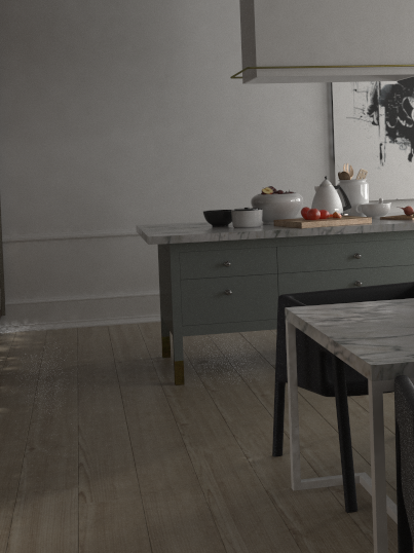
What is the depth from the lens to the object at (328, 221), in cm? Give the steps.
Opposite edges: (273, 224), (371, 220)
Physical span parallel to the image plane: about 49.1 cm
Span in the image = sqrt((371 - 273)^2 + (224 - 220)^2) = 98 px
Focal length: about 910 px
Depth = focal length * physical span / span in the image = 910 * 49.1 / 98 = 455.9 cm
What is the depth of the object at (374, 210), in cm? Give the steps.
Opposite edges: (358, 211), (390, 202)
Physical span parallel to the image plane: about 17.7 cm
Span in the image = sqrt((390 - 358)^2 + (211 - 202)^2) = 33 px
Depth = focal length * physical span / span in the image = 910 * 17.7 / 33 = 488.1 cm
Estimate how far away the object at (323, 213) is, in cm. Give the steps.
Opposite edges: (300, 212), (340, 217)
Physical span parallel to the image plane: about 20.3 cm
Span in the image = sqrt((340 - 300)^2 + (217 - 212)^2) = 40 px
Depth = focal length * physical span / span in the image = 910 * 20.3 / 40 = 461.8 cm
